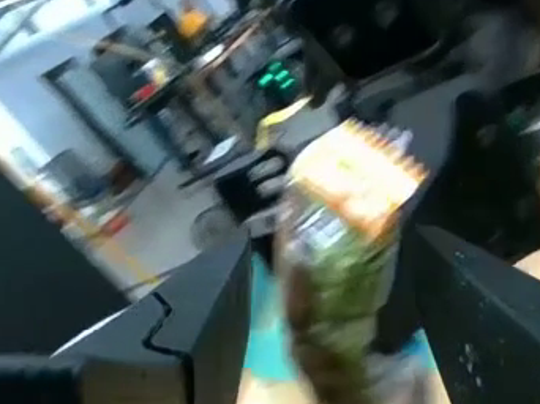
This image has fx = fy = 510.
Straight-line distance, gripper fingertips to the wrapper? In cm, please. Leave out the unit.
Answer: 1.7
